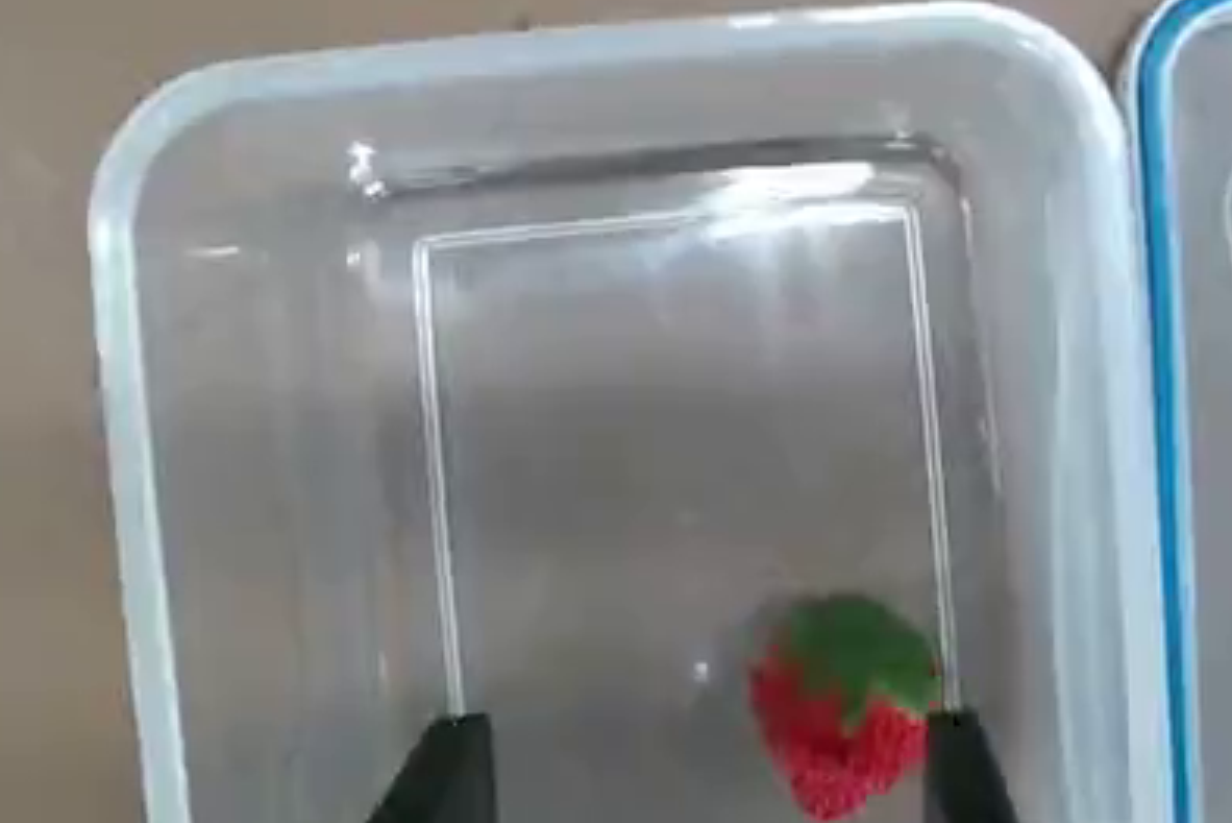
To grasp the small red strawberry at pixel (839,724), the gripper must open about 34 mm.
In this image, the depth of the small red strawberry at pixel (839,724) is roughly 199 mm.
